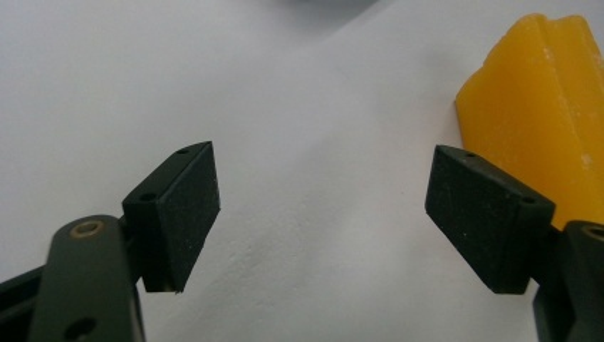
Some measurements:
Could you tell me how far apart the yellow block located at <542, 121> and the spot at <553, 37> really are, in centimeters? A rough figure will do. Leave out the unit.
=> 4
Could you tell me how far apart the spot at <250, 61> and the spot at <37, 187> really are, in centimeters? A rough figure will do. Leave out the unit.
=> 14
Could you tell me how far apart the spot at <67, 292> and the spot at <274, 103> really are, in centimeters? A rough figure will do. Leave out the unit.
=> 16
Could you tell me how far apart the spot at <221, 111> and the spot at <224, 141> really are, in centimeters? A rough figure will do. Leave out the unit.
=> 2
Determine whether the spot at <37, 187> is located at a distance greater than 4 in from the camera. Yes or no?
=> Yes
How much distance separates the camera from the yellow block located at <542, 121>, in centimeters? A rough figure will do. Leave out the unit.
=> 13
